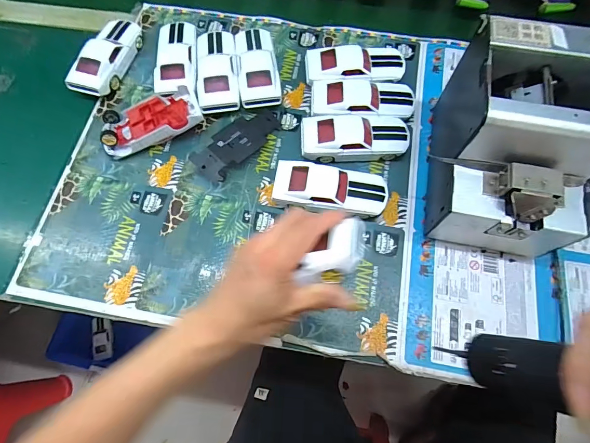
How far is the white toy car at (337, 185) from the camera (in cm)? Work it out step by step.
Edge pixels: (274, 180), (388, 198)
Real size ~ 13.4 cm
Size in pixels = sqrt((388 - 274)**2 + (198 - 180)**2) = 115 px
Focal length ~ 340 px
Distance from the camera = focal length * real size / size in pixels = 340 * 13.4 / 115 = 39.6 cm
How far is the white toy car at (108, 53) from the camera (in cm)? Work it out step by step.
Edge pixels: (128, 20), (86, 94)
Real size ~ 11.6 cm
Size in pixels = sqrt((128 - 86)**2 + (94 - 20)**2) = 85 px
Distance from the camera = focal length * real size / size in pixels = 340 * 11.6 / 85 = 46.4 cm
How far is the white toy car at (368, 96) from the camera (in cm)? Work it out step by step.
Edge pixels: (311, 96), (415, 100)
Real size ~ 13.3 cm
Size in pixels = sqrt((415 - 311)**2 + (100 - 96)**2) = 104 px
Distance from the camera = focal length * real size / size in pixels = 340 * 13.3 / 104 = 43.5 cm
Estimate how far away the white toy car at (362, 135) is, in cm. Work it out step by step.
Edge pixels: (301, 140), (410, 136)
Real size ~ 13.5 cm
Size in pixels = sqrt((410 - 301)**2 + (140 - 136)**2) = 109 px
Distance from the camera = focal length * real size / size in pixels = 340 * 13.5 / 109 = 42.1 cm
